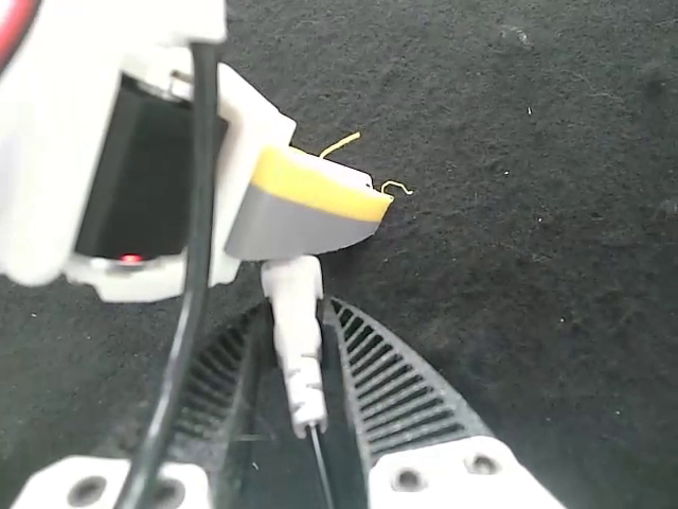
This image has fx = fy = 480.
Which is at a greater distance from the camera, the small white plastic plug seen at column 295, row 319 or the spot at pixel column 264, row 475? the spot at pixel column 264, row 475
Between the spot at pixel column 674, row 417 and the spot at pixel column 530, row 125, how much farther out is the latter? It's 6.7 cm farther away.
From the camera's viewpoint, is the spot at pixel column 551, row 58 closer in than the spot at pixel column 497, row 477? no
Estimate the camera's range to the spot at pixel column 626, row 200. Its depth is about 21.4 cm.
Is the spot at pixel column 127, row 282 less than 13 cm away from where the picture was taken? yes
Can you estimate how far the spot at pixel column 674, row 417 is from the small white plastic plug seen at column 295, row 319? Around 14.8 cm, point to point.
